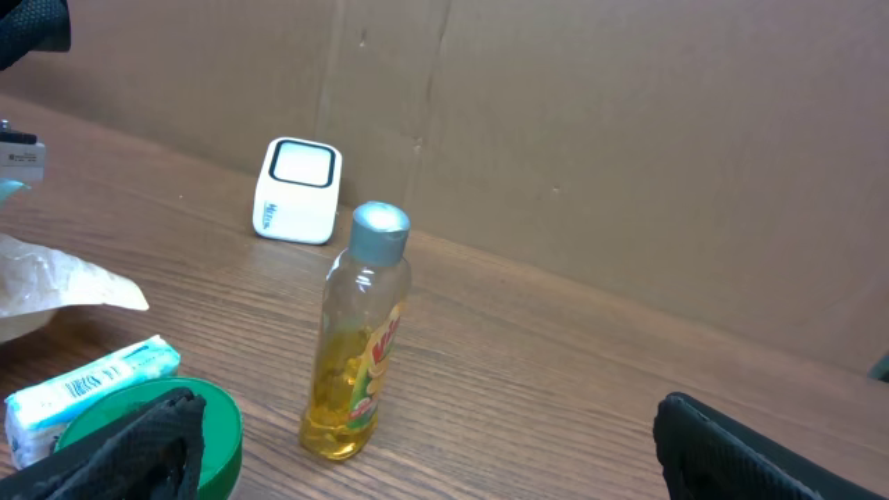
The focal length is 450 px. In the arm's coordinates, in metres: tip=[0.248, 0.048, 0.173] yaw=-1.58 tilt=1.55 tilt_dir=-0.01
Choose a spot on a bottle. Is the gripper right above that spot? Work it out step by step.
Bottle: at (359, 334)
Spot straight below the gripper: below the image
Offset right in the image ≈ -0.025 m
Offset up in the image ≈ 0.130 m
Image right, in the arm's axes = (cos(yaw), sin(yaw)) = (cos(-1.58), sin(-1.58)) = (-0.009, -1.000)
Image up, in the arm's axes = (-sin(yaw), cos(yaw)) = (1.000, -0.009)
Move = offset right * image right + offset up * image up = -0.025 * (-0.009, -1.000) + 0.130 * (1.000, -0.009) = (0.130, 0.024) m
New position = tip + move = (0.248, 0.048) + (0.130, 0.024) = (0.378, 0.072) m
Distance to move = sqrt(0.130^2 + 0.024^2) = 0.132 m
Lined up (within 0.02 m)? 0.132 >= 0.02, so no
